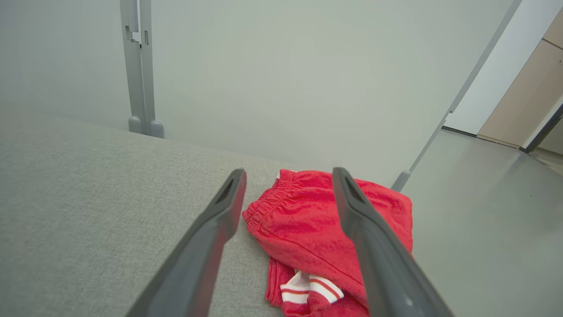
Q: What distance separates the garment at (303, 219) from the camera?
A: 24.3 cm
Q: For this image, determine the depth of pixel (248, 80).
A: 66.2 cm
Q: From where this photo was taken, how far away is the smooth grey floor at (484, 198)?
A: 163.4 cm
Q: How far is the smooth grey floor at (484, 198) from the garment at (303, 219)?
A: 211.7 cm
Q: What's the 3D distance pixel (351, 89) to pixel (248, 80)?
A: 32.7 cm
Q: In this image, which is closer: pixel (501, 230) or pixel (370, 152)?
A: pixel (370, 152)
